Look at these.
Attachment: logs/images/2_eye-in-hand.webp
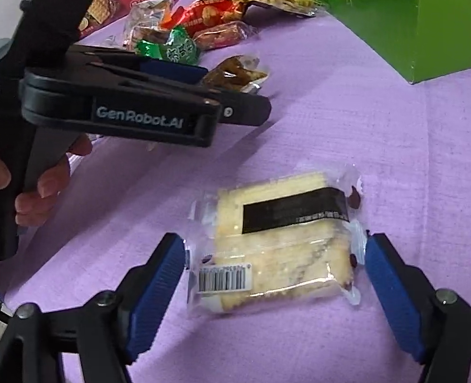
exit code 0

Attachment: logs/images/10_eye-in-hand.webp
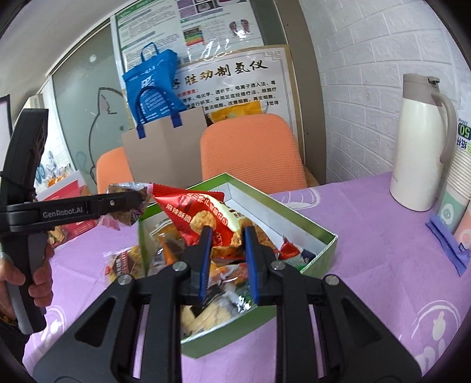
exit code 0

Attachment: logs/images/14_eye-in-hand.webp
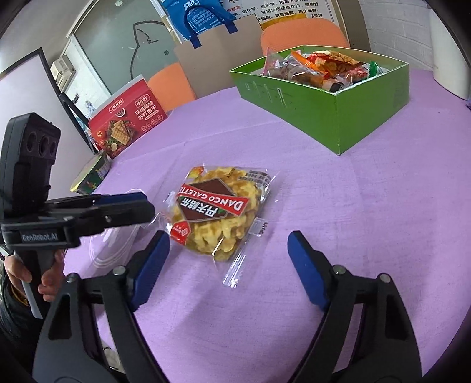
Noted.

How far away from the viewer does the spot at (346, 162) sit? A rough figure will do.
149 millimeters.

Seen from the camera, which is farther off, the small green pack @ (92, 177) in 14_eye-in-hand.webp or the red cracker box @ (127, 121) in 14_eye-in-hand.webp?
The red cracker box.

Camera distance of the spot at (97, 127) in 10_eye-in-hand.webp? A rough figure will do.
957 millimeters.

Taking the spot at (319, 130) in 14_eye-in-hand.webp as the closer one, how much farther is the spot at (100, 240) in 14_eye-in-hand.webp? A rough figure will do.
29 millimeters.

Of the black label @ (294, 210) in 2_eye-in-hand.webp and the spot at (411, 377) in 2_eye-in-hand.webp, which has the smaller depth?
The spot at (411, 377) in 2_eye-in-hand.webp.

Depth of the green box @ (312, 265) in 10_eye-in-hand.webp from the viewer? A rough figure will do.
147 millimeters.

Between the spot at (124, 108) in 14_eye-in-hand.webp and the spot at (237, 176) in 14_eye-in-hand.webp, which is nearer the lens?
The spot at (237, 176) in 14_eye-in-hand.webp.

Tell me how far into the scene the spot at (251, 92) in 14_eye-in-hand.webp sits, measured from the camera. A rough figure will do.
279 millimeters.

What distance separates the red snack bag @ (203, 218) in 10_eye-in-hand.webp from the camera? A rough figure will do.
142 millimeters.

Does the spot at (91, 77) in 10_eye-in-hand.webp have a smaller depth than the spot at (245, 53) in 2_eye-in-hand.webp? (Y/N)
N.

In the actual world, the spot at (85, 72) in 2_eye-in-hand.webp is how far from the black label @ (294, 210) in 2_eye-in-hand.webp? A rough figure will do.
104 millimeters.

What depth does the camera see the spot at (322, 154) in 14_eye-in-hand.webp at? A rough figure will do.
170 millimeters.

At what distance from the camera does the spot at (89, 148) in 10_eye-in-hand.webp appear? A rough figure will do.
1035 millimeters.

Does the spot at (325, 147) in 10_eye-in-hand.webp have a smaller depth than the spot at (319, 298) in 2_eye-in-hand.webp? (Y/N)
N.

